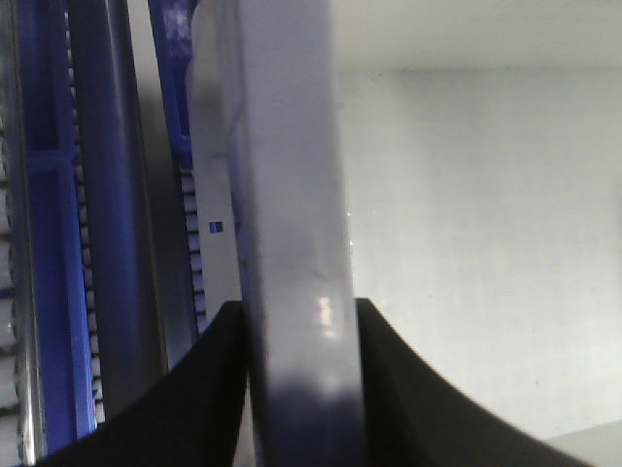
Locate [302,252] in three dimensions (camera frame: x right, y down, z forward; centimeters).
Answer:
(0.1, 0.7, 8.7)

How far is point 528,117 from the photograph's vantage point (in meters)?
0.348

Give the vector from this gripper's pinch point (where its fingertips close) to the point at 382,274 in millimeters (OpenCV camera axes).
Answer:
(53, 11, 191)

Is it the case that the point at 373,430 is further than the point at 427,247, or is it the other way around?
the point at 427,247

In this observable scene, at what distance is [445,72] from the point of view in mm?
331

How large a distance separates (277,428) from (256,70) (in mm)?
64

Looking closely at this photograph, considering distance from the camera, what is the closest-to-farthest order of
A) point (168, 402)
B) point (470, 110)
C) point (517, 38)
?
point (168, 402), point (517, 38), point (470, 110)

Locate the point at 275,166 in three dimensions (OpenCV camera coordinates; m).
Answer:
(-0.004, -0.008, 0.087)

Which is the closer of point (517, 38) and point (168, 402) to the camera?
point (168, 402)

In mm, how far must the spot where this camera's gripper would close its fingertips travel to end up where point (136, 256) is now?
202

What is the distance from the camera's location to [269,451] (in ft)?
0.278

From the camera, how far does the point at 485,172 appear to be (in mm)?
336

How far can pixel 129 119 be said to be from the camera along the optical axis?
1.039 ft

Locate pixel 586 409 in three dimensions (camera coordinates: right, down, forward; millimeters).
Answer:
(201, 138, 338)

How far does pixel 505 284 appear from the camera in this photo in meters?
0.336

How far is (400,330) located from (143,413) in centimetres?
25.9

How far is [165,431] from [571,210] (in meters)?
0.359

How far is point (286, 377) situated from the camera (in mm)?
87

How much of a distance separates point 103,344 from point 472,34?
285mm

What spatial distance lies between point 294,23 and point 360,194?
23.1 cm

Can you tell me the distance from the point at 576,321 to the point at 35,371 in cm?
36.5

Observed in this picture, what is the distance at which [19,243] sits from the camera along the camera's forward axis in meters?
0.313

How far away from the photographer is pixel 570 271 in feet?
1.143

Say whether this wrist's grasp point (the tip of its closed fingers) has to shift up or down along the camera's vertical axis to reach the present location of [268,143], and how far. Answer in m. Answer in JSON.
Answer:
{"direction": "up", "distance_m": 0.042}

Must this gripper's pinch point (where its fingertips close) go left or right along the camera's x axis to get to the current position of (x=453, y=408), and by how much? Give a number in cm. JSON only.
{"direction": "right", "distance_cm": 2.4}

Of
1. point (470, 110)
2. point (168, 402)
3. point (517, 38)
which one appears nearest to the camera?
point (168, 402)

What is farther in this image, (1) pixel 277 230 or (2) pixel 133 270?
(2) pixel 133 270
